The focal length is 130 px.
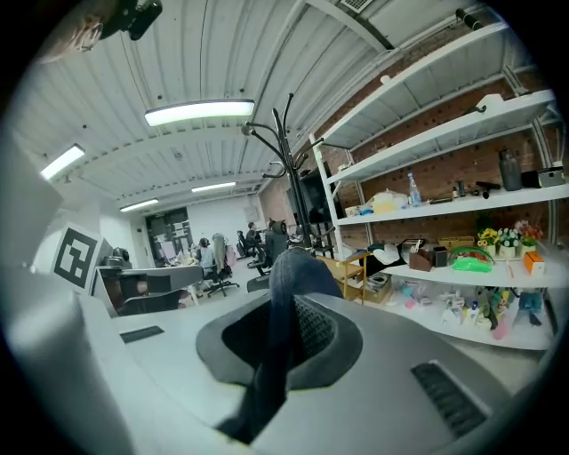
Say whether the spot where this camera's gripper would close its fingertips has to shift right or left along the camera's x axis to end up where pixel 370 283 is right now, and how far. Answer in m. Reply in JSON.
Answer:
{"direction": "right", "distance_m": 0.784}

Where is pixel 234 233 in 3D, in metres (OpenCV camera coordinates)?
(-1.860, 0.332, 4.788)

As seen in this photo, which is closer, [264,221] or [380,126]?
[380,126]

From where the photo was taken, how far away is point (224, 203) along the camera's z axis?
467.9cm

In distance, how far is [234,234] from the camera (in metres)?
4.788

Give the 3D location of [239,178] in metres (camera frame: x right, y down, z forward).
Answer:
(-1.300, -1.340, 3.669)

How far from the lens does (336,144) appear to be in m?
1.341

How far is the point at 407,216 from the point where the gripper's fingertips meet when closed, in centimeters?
95.2

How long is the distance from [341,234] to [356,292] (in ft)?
3.911

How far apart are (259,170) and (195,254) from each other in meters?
2.869

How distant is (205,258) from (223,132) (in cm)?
221.2

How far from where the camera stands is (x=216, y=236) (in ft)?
7.752

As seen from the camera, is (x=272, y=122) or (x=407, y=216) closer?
(x=407, y=216)

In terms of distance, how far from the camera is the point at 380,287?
38.33 inches

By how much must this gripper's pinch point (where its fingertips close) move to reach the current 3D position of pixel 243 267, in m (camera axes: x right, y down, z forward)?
(-1.239, 1.238, 3.743)

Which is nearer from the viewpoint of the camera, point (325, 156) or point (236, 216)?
point (325, 156)

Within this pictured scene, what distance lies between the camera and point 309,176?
180.5cm

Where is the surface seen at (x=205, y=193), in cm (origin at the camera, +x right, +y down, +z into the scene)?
(-252.5, -99.8, 389.7)

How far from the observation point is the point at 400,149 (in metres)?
0.619

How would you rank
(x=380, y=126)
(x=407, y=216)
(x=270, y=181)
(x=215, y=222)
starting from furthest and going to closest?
1. (x=215, y=222)
2. (x=270, y=181)
3. (x=380, y=126)
4. (x=407, y=216)

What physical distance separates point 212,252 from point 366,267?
255.6 cm

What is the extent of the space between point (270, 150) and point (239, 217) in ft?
9.242

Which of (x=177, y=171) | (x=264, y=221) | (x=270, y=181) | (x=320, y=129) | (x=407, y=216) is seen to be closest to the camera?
(x=407, y=216)

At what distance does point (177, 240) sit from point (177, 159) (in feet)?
10.448

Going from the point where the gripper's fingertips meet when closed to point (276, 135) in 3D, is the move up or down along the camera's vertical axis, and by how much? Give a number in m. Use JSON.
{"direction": "up", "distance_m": 0.503}

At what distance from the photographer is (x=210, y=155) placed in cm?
242.4

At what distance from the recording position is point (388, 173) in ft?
3.915
